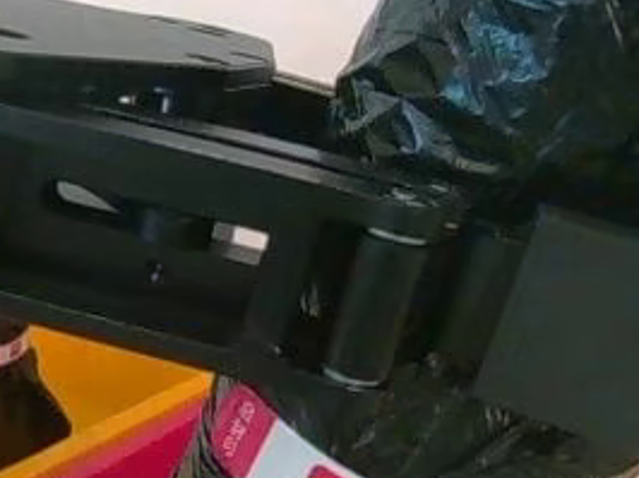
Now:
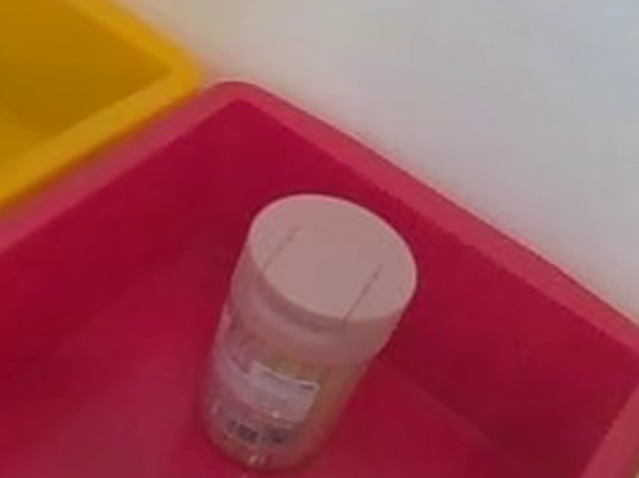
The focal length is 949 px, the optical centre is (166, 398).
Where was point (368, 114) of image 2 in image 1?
hidden
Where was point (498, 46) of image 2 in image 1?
hidden
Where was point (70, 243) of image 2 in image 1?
out of view
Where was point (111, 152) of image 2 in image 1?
[166, 417]
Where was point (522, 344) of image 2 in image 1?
out of view
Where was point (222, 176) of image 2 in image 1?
hidden
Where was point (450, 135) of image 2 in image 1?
hidden
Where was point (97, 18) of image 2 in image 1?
hidden
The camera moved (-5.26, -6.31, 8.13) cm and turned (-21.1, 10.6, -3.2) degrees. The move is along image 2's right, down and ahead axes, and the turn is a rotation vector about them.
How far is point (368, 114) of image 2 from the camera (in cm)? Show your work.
In image 1: hidden, so can't triangulate
Estimated depth: about 33.0 cm
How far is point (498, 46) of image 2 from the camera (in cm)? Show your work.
In image 1: hidden, so can't triangulate
Estimated depth: about 29.1 cm
